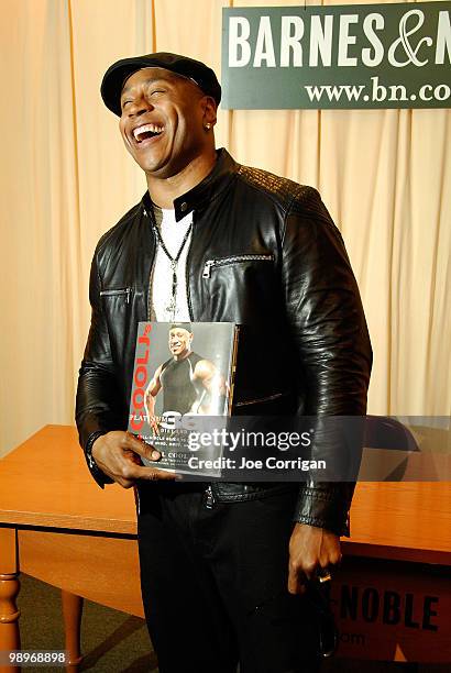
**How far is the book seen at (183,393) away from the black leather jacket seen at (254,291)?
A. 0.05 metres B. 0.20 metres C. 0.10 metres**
B

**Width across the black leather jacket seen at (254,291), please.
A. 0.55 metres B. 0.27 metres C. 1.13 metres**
A

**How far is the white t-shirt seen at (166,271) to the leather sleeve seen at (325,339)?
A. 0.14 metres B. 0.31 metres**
B

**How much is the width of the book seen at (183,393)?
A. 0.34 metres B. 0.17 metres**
B

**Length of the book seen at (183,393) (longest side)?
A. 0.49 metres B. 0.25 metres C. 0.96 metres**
B

